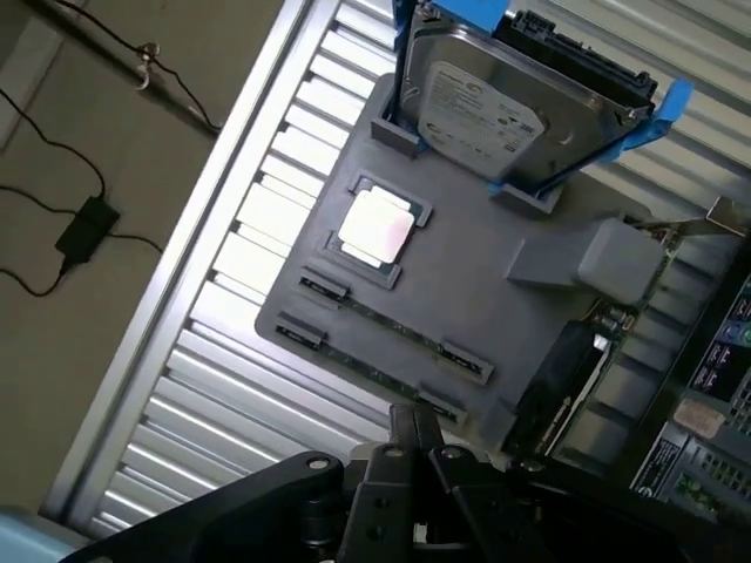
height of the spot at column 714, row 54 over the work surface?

It's 0 millimeters up.

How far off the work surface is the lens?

It's 335 millimeters up.

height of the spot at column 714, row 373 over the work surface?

Its height is 34 millimeters.

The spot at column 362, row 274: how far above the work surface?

Its height is 20 millimeters.

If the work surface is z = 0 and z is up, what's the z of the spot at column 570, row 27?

Its height is 0 millimeters.

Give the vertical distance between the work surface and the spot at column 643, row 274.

Its height is 146 millimeters.

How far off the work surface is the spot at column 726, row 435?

It's 65 millimeters up.

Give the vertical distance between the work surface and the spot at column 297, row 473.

It's 238 millimeters up.

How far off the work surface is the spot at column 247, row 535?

Its height is 249 millimeters.

